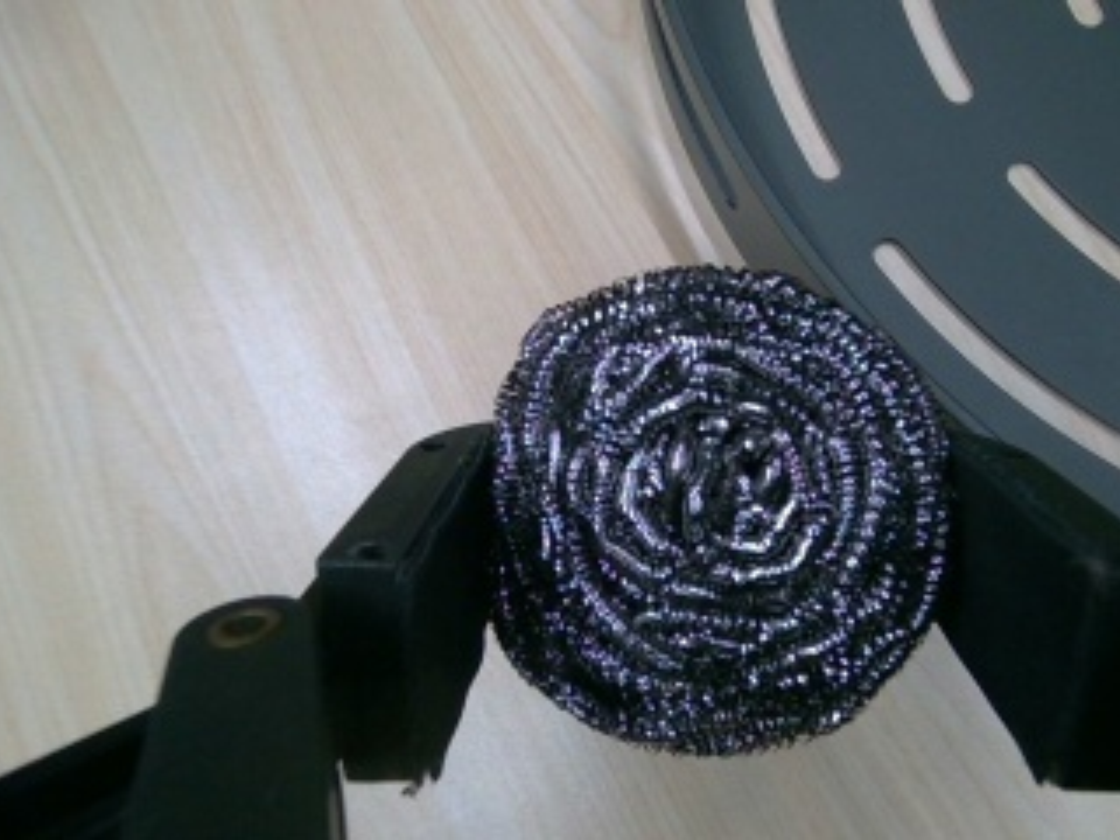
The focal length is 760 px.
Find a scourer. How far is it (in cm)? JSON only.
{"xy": [722, 484], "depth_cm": 7.5}
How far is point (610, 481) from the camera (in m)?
0.076
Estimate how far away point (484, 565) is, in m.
0.084
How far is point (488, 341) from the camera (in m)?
0.196
